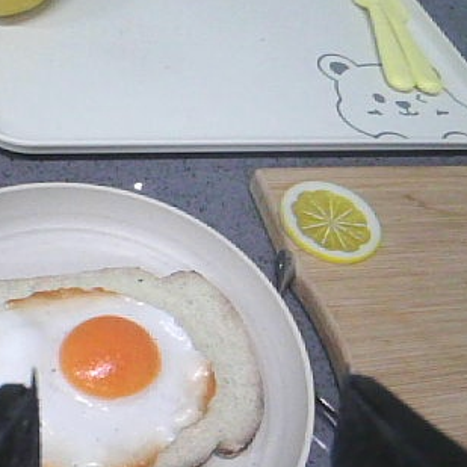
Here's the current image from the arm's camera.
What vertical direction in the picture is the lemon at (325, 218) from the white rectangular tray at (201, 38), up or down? down
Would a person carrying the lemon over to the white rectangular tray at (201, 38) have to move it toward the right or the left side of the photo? left
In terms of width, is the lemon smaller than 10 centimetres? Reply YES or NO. YES
